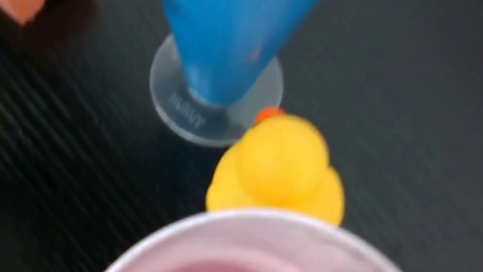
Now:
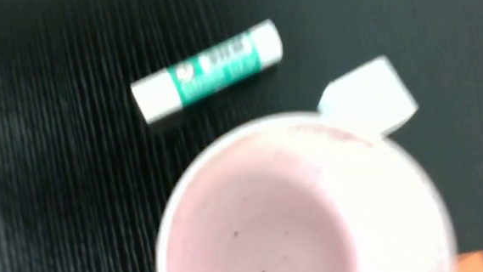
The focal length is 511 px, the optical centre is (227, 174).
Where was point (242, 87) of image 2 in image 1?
out of view
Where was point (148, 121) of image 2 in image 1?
out of view
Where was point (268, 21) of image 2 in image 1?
out of view
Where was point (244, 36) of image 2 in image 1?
out of view
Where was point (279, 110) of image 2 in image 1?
out of view
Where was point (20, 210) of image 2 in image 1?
out of view
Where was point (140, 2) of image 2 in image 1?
out of view
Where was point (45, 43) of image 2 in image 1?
out of view
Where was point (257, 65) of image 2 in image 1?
out of view
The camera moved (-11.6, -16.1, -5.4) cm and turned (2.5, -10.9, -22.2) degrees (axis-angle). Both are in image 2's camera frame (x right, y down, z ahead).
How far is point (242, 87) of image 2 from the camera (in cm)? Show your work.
Match in image 1: out of view, so can't triangulate
Depth by eye ≈ 33.6 cm
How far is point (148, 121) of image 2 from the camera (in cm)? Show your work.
Match in image 1: out of view, so can't triangulate
Depth by eye ≈ 32.7 cm
